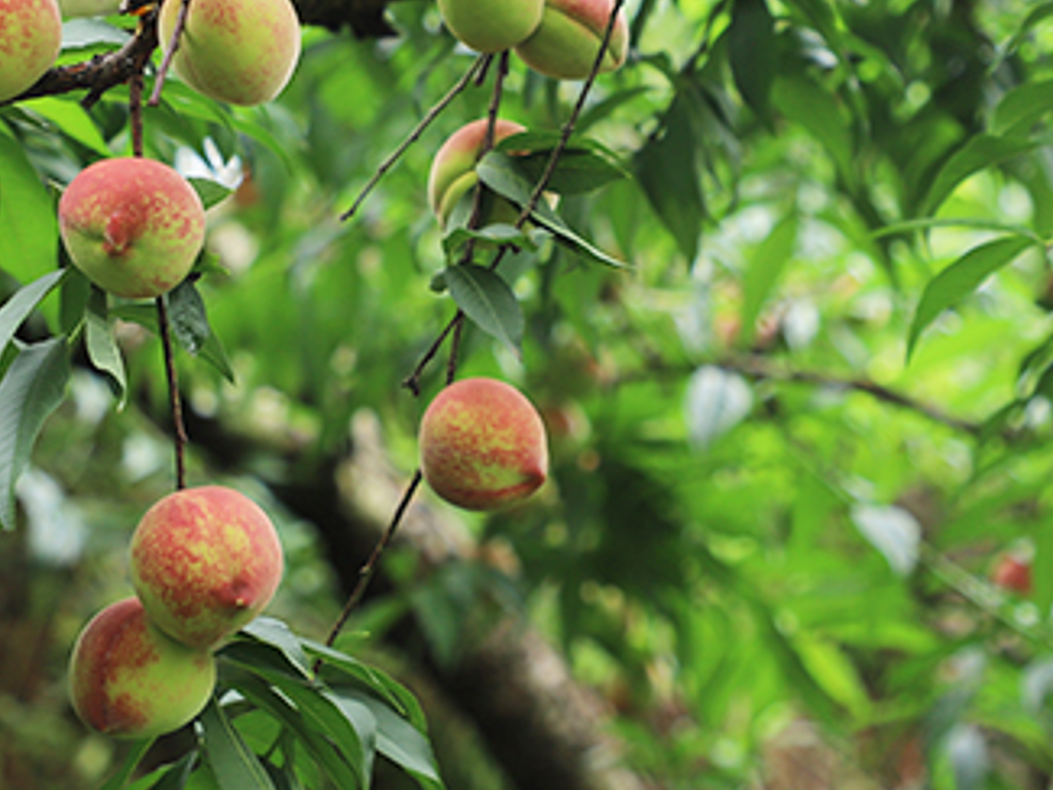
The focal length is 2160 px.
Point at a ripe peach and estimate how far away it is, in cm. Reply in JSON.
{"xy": [205, 564], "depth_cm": 70.0}
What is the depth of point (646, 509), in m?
1.532
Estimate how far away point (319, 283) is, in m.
1.536
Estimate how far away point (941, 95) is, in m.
1.183
